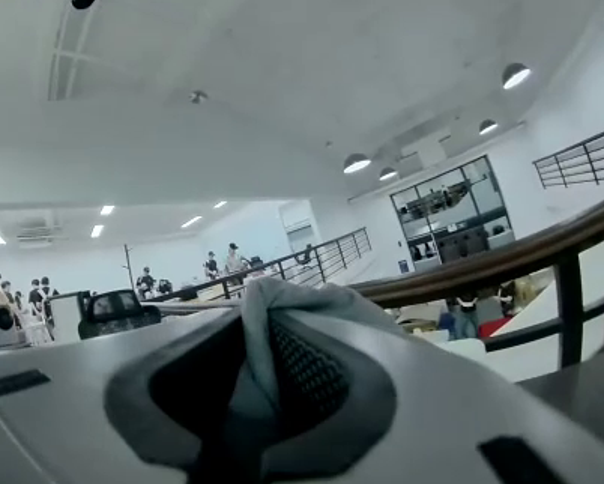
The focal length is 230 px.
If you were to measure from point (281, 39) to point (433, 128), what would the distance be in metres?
4.531

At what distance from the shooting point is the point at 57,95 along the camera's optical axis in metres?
1.214

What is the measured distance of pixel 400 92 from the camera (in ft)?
11.779

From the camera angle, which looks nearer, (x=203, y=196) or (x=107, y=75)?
(x=107, y=75)

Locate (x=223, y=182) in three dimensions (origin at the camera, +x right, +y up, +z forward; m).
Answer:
(-1.160, 0.866, 3.108)

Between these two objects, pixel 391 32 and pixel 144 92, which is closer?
pixel 144 92

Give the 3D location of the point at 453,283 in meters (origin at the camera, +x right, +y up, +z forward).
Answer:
(0.362, -0.108, 0.517)

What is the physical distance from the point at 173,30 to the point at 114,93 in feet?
3.825

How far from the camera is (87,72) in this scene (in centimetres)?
130.1

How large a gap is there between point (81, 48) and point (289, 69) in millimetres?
2521

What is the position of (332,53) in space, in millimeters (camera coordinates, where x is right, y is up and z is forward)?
(528, 2508, 2439)

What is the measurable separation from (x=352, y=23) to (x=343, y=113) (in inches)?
72.79

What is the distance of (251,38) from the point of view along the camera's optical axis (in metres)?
1.873

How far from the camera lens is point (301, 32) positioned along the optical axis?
6.549ft

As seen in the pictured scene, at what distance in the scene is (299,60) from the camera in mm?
2424

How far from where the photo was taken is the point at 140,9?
101.4cm

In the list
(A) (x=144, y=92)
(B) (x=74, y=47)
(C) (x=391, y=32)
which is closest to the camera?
(B) (x=74, y=47)

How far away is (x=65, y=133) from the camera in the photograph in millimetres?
1394

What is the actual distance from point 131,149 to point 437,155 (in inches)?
248.52

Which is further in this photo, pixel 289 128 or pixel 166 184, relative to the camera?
pixel 289 128

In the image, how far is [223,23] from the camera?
155.3cm

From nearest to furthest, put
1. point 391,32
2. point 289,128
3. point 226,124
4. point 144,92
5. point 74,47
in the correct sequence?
point 74,47 < point 144,92 < point 391,32 < point 226,124 < point 289,128

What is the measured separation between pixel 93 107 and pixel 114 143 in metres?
0.543
